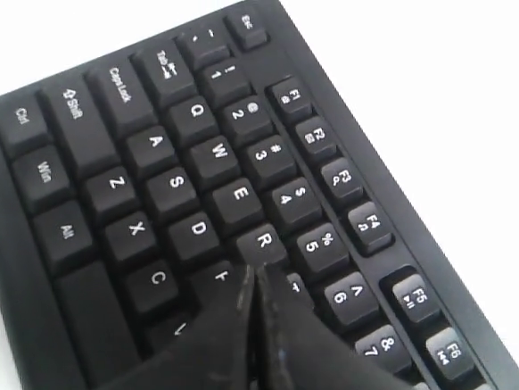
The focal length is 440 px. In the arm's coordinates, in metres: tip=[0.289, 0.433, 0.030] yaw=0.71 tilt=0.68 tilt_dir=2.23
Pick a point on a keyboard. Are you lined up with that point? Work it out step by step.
Keyboard: pixel (197, 151)
Spot straight below the gripper: (249, 322)
Gap right in the image ≈ -0.019 m
Gap up in the image ≈ 0.060 m
Image right, in the arm's axes = (cos(yaw), sin(yaw)) = (cos(0.71), sin(0.71)) = (0.758, 0.652)
Image up, in the arm's axes = (-sin(yaw), cos(yaw)) = (-0.652, 0.758)
Move = gap right · image right + gap up · image up = -0.019 · (0.758, 0.652) + 0.060 · (-0.652, 0.758) = (-0.054, 0.033) m
New position = tip + move = (0.289, 0.433) + (-0.054, 0.033) = (0.235, 0.466) m
Distance to move = √((-0.054)² + 0.033²) = 0.063 m
Lined up (within 0.02 m)? 0.063 ≥ 0.02, so no
